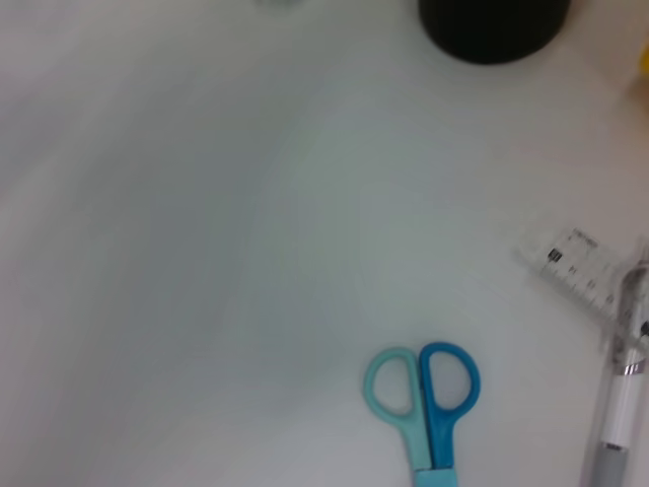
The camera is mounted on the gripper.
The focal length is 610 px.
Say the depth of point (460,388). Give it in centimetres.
29 centimeters.
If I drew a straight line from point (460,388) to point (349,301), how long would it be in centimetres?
7 centimeters.
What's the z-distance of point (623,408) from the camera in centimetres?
27 centimeters.
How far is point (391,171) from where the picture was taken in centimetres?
32 centimeters.
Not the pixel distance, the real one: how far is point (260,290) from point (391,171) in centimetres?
9 centimeters.
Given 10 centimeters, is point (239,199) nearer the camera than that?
No.
